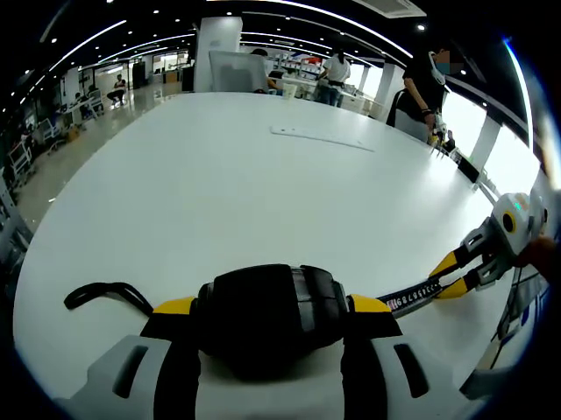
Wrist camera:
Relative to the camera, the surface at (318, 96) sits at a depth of 223 cm.
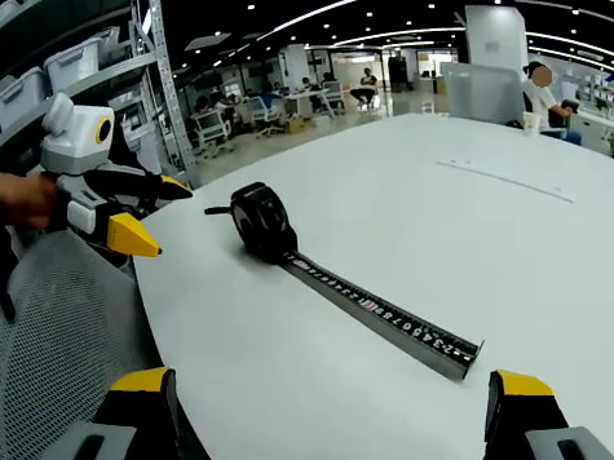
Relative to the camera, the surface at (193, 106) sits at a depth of 497 cm.
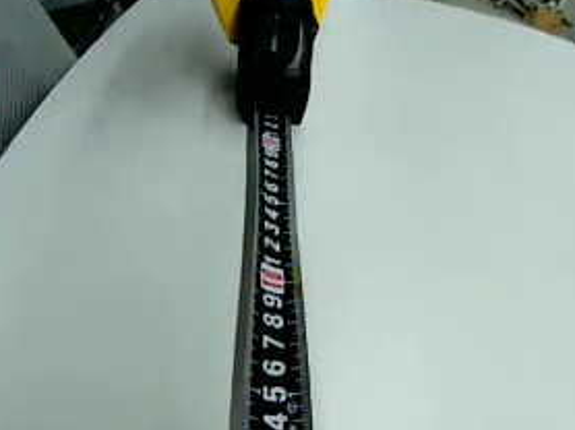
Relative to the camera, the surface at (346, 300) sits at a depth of 18 cm.
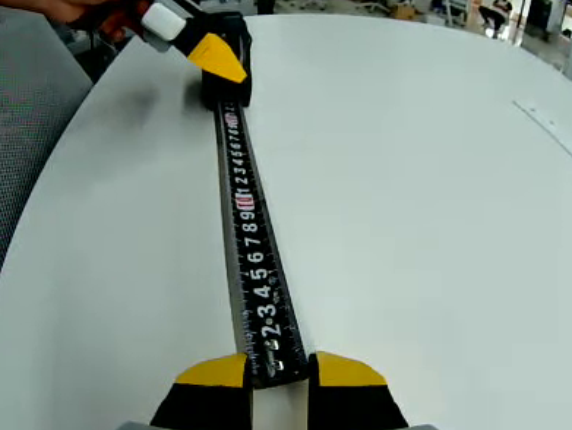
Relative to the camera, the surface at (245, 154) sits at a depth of 21 cm.
